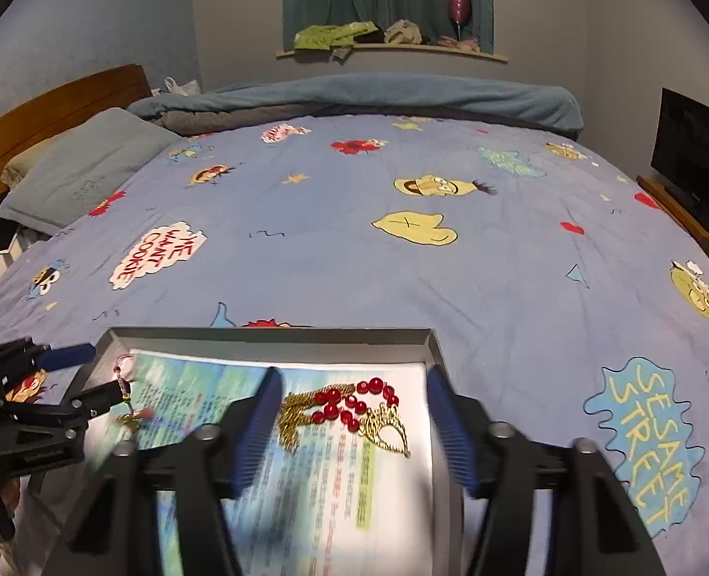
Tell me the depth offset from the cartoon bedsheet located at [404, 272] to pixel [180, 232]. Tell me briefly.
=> Pixel [180, 232] is 118 millimetres farther back.
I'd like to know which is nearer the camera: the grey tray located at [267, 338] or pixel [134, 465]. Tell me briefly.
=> Pixel [134, 465] is closest.
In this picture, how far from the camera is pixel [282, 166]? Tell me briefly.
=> Maybe 571 millimetres.
